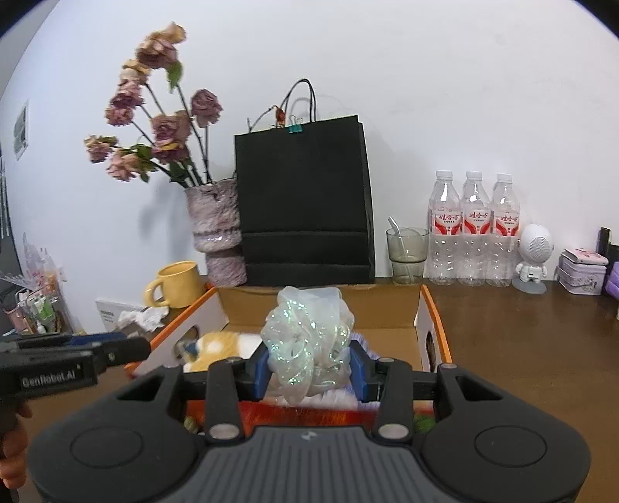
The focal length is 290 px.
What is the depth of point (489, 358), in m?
0.318
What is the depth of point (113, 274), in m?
0.951
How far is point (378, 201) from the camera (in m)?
0.567
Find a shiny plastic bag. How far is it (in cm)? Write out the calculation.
Location: (306, 332)
Endpoints: (266, 345), (348, 347)
Apparent size = sqrt((348 - 266)^2 + (347 - 345)^2) = 82 px
Actual size: about 3.6 cm
Depth = focal length * actual size / apparent size = 290 * 3.6 / 82 = 12.7 cm
